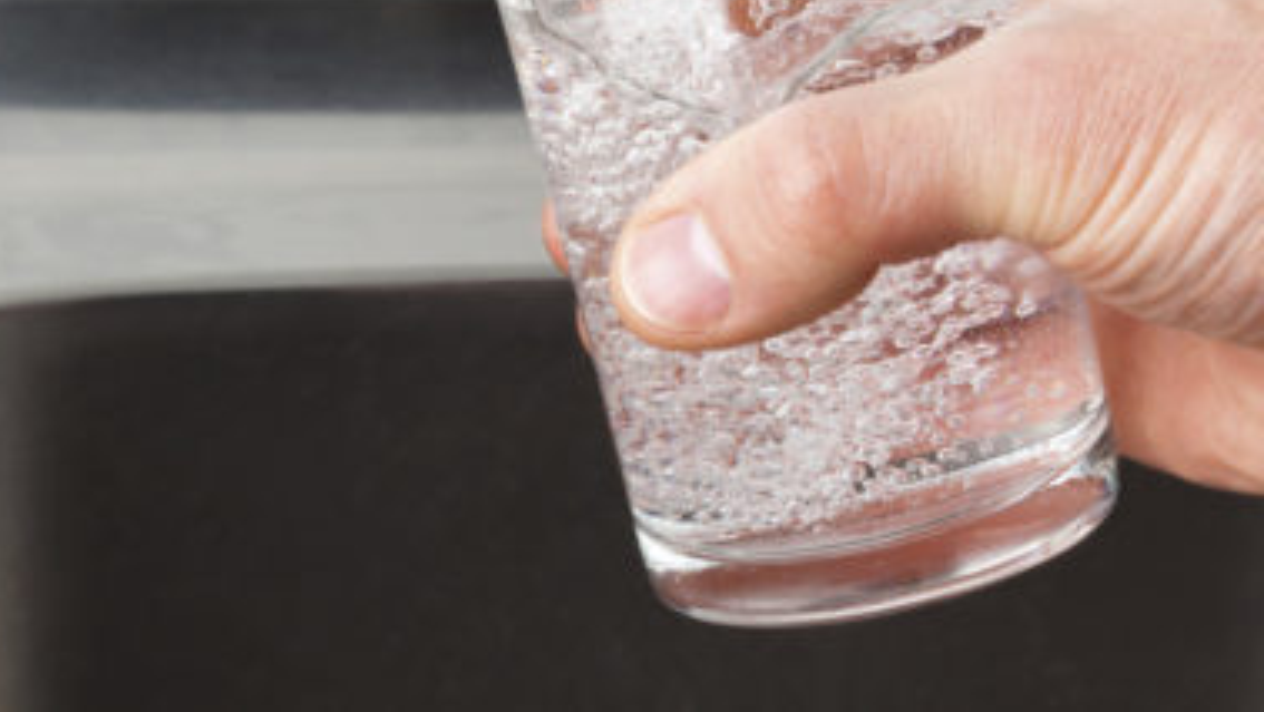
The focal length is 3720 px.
The glass base near <891, 553> and the clear glass tumbler near <727, 45> are 3 inches apart.
The spot at <225, 476> and the spot at <697, 305> are 8 inches apart.
In this photo, of the clear glass tumbler near <727, 45> and the spot at <5, 11>, the one closer to the camera is the clear glass tumbler near <727, 45>.
From the look of it, the glass base near <891, 553> is 19 inches from the camera.
The depth of the spot at <225, 476> is 25 inches.
Comparing the spot at <697, 305> and the spot at <208, 128>, the more distant object is the spot at <208, 128>.
